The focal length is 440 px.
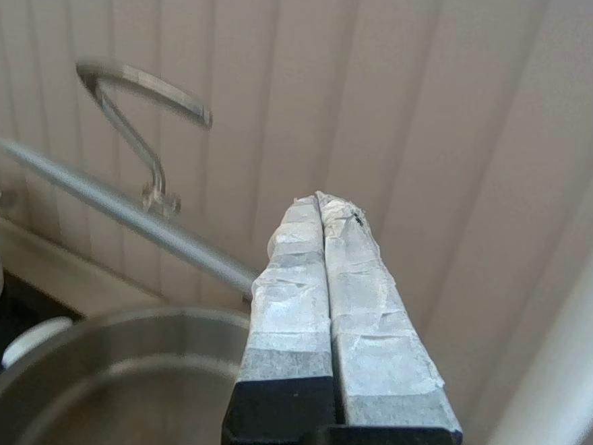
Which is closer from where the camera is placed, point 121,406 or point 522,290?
point 522,290

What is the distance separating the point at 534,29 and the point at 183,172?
1.285 feet

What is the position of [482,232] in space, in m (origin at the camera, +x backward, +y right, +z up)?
(-0.392, 0.165, -0.010)

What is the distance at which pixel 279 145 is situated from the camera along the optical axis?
461mm

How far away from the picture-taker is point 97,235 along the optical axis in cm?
66.8

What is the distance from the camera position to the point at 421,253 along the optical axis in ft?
1.399

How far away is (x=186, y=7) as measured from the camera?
0.454 metres

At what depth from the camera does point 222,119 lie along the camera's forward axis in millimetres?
483

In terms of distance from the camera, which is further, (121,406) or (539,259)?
(121,406)

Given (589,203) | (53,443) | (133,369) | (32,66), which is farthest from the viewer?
(32,66)

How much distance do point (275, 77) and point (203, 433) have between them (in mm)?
390

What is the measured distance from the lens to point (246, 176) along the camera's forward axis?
49.6 cm

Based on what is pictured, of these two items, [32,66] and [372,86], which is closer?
[372,86]

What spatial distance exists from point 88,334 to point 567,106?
49.3 centimetres

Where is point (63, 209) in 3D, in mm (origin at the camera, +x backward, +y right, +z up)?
(-688, -376, 21)

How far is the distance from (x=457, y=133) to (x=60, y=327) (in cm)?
44.7

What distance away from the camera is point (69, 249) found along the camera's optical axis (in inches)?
28.15

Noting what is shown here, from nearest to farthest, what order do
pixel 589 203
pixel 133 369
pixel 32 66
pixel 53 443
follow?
pixel 589 203 → pixel 53 443 → pixel 133 369 → pixel 32 66

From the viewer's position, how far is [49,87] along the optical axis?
1.977ft

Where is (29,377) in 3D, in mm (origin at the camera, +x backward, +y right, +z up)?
(-408, -260, -151)

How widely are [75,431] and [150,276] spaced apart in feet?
0.809

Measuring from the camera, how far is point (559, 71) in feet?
1.068

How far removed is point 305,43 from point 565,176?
0.819ft
